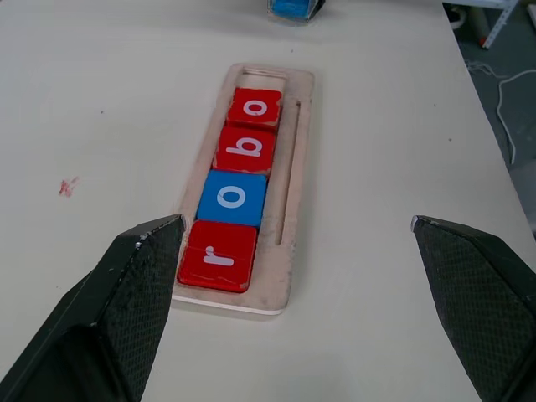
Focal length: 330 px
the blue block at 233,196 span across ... 3.1 centimeters.
